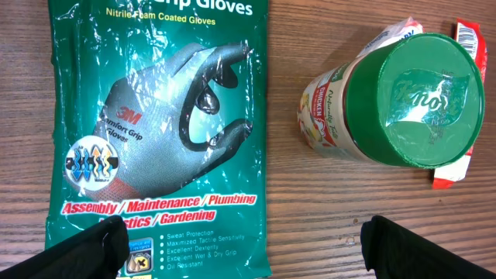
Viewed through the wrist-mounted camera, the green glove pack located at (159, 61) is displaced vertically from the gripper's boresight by 0.048 m up.
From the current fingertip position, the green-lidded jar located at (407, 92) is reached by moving 0.076 m right, 0.040 m up and 0.046 m forward.
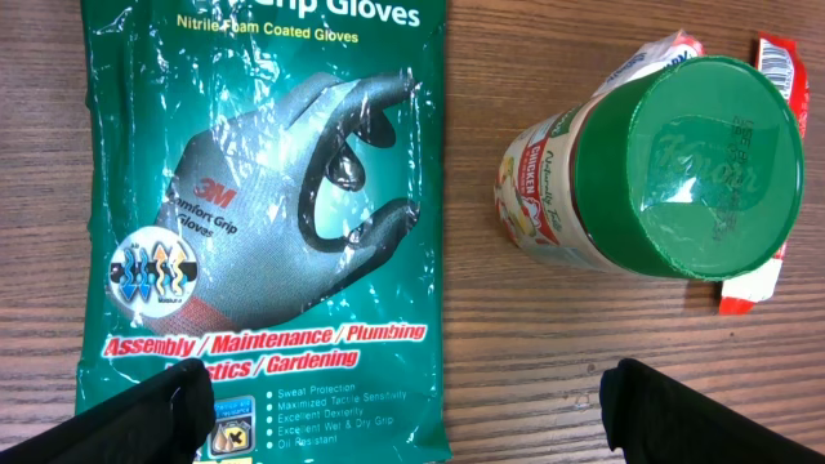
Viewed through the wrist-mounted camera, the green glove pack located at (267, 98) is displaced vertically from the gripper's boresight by 0.049 m up.
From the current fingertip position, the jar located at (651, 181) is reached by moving 0.068 m right, 0.034 m up and 0.041 m forward.
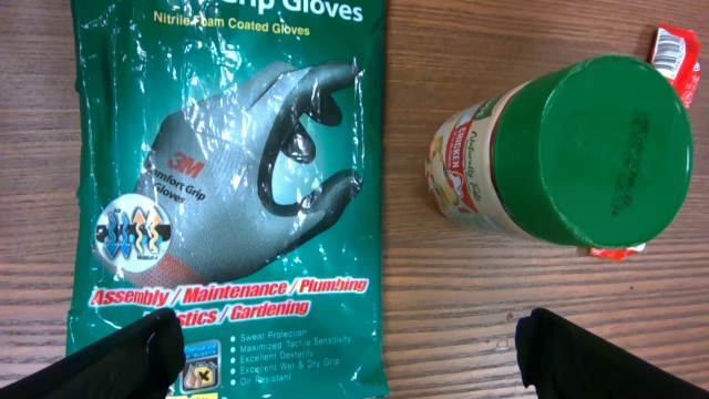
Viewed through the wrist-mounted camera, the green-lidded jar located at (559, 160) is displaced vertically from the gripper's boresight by 0.033 m up.
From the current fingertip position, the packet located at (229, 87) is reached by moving 0.053 m left, 0.048 m up and 0.090 m forward.
